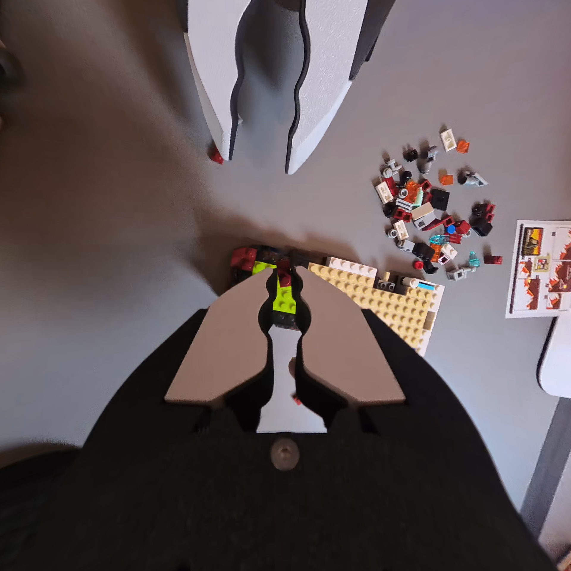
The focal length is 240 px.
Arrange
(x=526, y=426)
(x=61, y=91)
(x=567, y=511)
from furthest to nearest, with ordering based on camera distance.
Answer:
(x=567, y=511) → (x=526, y=426) → (x=61, y=91)

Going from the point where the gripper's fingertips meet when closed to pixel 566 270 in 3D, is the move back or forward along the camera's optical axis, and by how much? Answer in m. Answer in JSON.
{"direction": "forward", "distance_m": 0.105}

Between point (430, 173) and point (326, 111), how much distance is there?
13.5 cm

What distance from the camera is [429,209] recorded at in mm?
204

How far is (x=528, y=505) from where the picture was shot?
0.289 m

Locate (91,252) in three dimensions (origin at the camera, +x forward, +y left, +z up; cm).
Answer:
(17.0, 13.7, 2.4)

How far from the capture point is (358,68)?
115 mm

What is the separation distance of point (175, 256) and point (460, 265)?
0.254m

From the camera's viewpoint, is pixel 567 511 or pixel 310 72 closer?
pixel 310 72

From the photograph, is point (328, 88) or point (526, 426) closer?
point (328, 88)

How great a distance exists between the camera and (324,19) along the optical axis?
4.11 inches

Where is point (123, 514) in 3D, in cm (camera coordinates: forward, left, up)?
(4.2, 2.8, -4.0)

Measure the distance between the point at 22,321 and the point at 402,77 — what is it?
0.341m

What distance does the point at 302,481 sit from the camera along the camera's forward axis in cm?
4.5

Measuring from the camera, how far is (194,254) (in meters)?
0.183

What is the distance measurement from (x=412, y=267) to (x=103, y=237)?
0.251 m

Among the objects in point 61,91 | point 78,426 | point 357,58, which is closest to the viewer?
point 357,58

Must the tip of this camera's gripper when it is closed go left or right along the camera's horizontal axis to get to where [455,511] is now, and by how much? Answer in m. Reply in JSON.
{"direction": "right", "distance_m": 0.030}

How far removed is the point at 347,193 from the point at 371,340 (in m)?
0.153

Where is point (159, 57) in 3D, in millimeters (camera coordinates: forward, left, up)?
(163, 85, 155)

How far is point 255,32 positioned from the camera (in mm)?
171

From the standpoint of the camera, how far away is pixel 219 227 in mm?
184

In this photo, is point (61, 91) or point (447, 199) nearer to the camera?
point (61, 91)

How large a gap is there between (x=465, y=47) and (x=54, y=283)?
0.372 meters

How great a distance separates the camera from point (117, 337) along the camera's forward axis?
180mm

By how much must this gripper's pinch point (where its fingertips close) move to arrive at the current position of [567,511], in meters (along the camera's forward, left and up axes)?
(0.160, -0.358, -0.295)

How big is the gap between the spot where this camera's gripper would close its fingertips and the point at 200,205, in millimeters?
89
